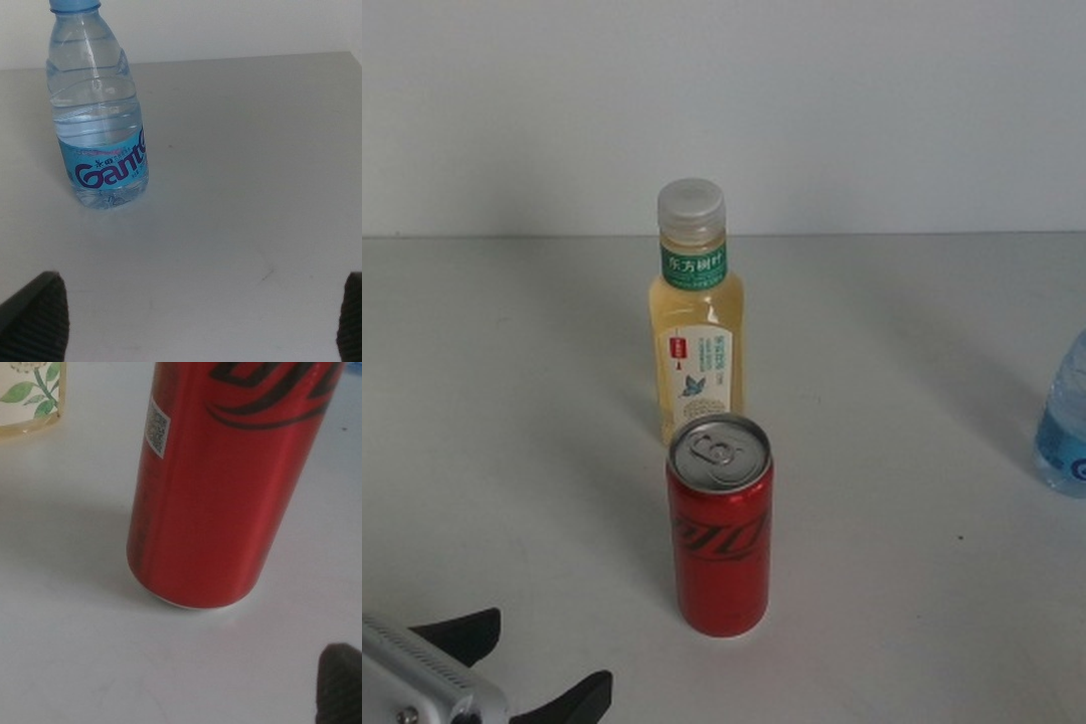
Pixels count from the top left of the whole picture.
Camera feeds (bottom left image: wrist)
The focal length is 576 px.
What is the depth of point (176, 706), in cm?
20.2
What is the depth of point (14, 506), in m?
0.27
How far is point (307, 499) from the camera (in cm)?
29.8
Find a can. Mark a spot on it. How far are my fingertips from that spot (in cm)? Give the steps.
Where the fingertips would meet: pixel (149, 687), depth ≈ 11.9 cm
Can: pixel (235, 458), depth ≈ 18.3 cm
Forward = object depth - fingertip depth = 18.3 - 11.9 = 6.4 cm
Right of the fingertips ≈ 2.9 cm
Down from the fingertips ≈ -5.7 cm
Straight-line distance = √(forward² + right² + down²) = √(6.4² + 2.9² + (-5.7)²) = 9.0 cm
